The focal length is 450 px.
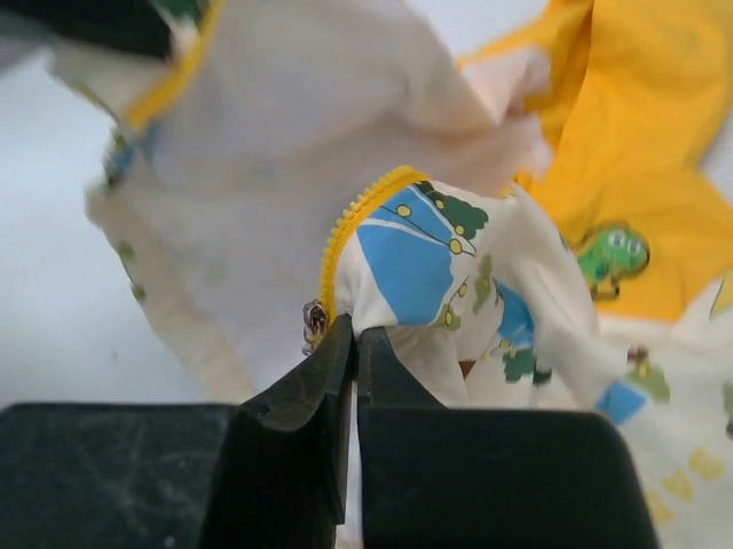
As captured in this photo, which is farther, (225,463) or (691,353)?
(691,353)

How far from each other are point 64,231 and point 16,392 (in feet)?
0.433

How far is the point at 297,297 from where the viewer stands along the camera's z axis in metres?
0.286

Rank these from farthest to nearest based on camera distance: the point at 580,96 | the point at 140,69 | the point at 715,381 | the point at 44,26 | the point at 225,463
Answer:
the point at 580,96
the point at 715,381
the point at 140,69
the point at 44,26
the point at 225,463

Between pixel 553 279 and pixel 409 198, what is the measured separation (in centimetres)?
9.3

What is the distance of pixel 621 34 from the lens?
358 mm

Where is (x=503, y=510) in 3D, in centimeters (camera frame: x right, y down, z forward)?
(0.8, 1.6, 2.9)

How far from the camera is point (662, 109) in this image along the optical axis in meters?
0.338

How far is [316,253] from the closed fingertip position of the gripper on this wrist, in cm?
14.9

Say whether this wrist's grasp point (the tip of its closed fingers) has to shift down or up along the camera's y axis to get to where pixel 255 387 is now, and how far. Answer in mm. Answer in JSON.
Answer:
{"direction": "down", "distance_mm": 52}

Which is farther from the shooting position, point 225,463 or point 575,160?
point 575,160

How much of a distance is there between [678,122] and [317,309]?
32.5 cm

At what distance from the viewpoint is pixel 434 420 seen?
3.3cm

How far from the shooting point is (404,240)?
143mm

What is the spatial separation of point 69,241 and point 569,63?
16.83 inches

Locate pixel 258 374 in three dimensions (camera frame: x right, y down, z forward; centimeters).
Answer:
(-7.3, 6.4, 27.5)

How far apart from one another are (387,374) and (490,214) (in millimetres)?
86

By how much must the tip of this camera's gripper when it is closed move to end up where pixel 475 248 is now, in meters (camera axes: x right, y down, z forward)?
(0.040, -0.027, 0.006)

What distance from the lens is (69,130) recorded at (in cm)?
42.5

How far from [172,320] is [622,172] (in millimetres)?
313

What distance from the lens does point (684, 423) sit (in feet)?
0.736

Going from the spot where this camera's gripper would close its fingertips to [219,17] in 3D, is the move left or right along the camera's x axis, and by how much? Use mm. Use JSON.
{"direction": "left", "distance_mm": 55}

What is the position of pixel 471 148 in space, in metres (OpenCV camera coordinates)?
(0.067, -0.087, 0.318)

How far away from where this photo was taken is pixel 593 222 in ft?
0.957

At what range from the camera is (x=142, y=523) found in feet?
0.094

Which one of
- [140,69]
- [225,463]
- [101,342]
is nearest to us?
[225,463]

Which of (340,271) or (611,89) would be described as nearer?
(340,271)
